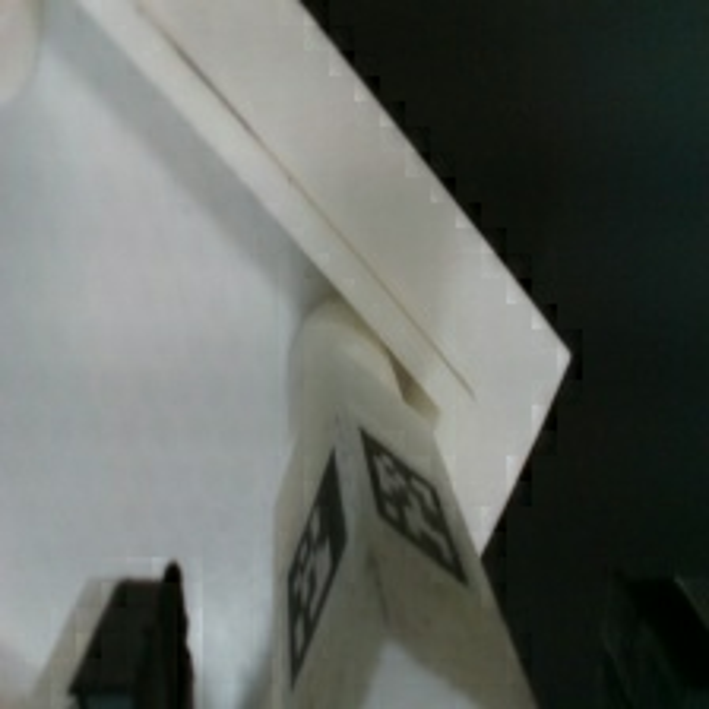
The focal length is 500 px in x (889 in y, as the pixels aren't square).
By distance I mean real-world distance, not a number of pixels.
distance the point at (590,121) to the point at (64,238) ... 16 centimetres
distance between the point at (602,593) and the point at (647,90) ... 11 centimetres
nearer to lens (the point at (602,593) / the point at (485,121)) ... The point at (485,121)
